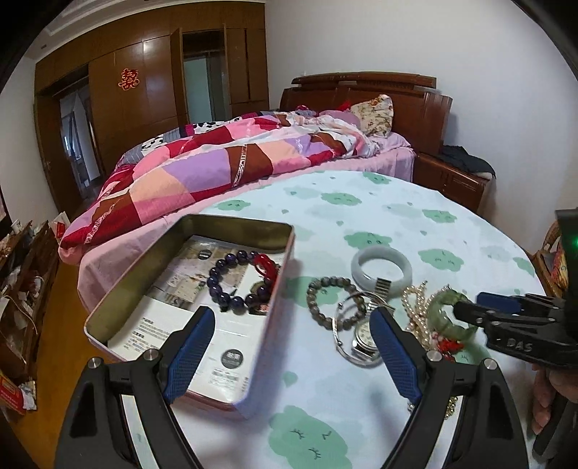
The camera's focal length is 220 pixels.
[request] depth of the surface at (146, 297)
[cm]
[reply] about 20.1 centimetres
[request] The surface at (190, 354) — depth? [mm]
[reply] about 79 millimetres
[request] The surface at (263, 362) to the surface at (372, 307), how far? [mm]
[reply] about 114 millimetres
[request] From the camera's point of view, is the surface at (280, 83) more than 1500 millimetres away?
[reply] yes
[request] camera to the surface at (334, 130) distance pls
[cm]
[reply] about 117.7 centimetres
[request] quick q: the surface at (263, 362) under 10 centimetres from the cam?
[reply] no
